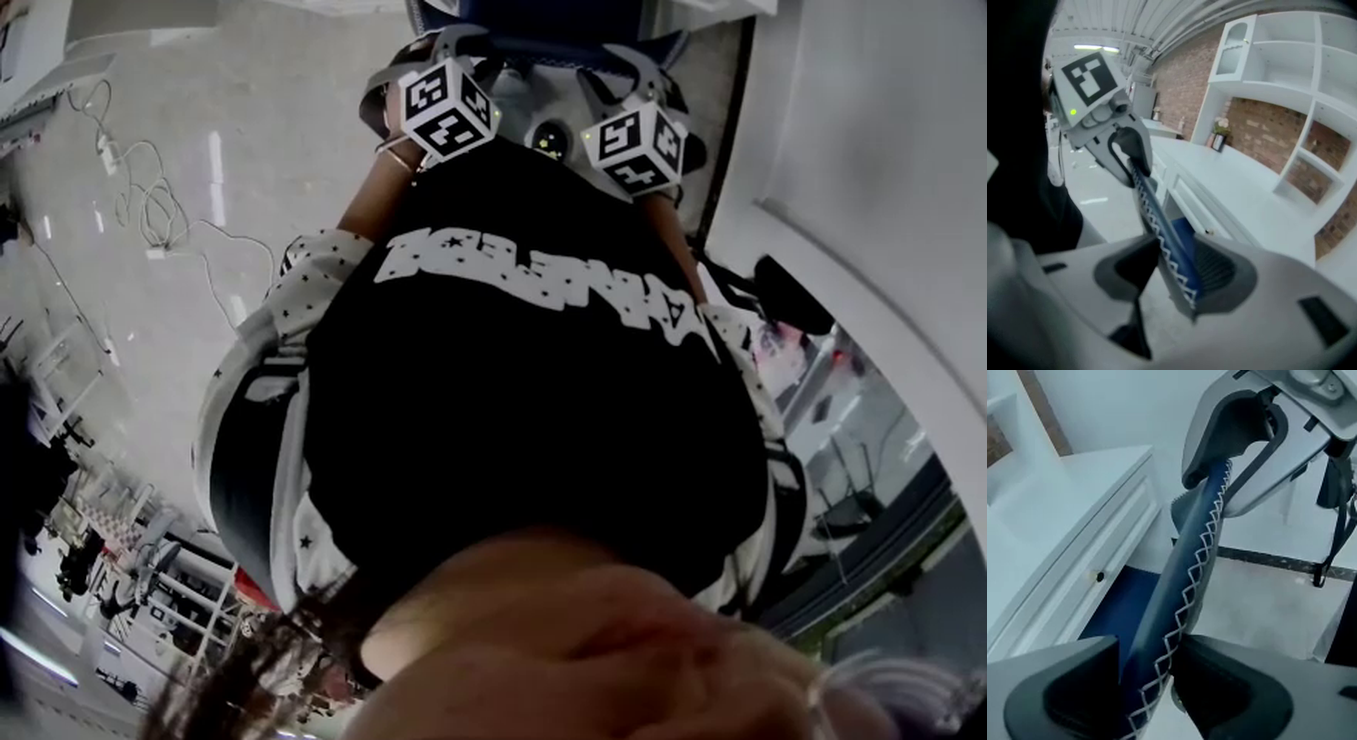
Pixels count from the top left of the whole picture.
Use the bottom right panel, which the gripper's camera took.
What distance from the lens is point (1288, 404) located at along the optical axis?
108 millimetres

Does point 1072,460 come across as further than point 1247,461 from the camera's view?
No

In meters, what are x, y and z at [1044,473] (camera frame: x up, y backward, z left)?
(0.236, -0.463, 0.362)

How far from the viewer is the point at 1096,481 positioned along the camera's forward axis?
0.355 metres

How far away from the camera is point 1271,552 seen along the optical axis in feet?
3.145

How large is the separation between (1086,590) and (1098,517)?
0.429 feet

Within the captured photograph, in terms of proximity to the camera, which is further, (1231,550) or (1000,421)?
(1231,550)

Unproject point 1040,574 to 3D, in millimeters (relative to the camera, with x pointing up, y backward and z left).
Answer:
(-29, -233, 178)

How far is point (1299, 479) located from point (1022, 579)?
33.09 inches

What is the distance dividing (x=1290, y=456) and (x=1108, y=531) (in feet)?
1.018

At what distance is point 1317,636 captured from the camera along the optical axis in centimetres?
77.0

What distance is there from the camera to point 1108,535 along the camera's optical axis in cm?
35.0

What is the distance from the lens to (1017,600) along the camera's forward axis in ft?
0.674

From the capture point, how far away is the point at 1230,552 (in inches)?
41.62

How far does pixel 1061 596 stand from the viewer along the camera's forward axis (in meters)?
0.275

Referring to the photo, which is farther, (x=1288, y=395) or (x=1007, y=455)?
(x=1007, y=455)

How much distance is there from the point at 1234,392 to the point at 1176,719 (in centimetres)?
92.6
